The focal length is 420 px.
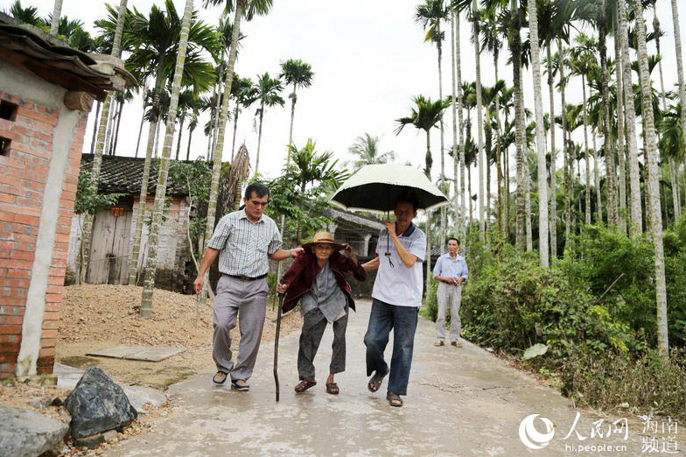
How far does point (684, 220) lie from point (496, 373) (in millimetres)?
4818

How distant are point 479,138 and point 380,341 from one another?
47.6 feet

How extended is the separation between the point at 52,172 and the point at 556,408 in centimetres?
494

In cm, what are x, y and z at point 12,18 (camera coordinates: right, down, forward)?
(-245, -155, 314)

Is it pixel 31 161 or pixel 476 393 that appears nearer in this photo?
pixel 31 161

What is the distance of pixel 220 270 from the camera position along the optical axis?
4143 millimetres

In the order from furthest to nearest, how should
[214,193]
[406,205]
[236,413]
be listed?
1. [214,193]
2. [406,205]
3. [236,413]

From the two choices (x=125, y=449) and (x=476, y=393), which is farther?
(x=476, y=393)

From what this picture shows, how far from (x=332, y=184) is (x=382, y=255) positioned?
8.79m

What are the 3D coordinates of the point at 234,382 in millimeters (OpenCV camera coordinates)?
(-996, 1415, 3897)

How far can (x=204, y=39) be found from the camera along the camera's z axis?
31.8 feet

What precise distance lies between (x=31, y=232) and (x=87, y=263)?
408 inches

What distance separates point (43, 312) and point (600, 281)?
23.8 feet

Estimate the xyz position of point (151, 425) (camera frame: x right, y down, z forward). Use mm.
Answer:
(-1309, 1345, 2896)

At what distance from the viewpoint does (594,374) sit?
4.40 metres

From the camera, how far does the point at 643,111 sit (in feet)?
25.0

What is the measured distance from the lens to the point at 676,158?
1951 centimetres

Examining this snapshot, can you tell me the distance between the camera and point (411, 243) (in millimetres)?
3903

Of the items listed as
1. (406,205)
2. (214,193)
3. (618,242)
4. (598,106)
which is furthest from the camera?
(598,106)

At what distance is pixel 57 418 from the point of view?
2.62 metres

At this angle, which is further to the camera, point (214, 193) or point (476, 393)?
point (214, 193)

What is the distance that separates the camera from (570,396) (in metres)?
4.26

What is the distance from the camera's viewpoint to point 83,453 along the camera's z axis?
2.46 metres
